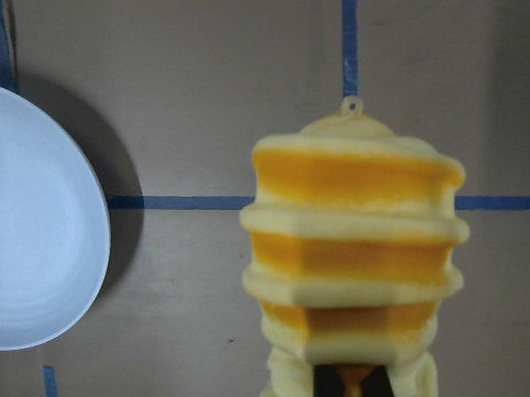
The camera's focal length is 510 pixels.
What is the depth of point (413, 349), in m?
0.139
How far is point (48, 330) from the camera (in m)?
0.381
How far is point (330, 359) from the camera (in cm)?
13.7
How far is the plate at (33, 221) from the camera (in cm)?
38.0
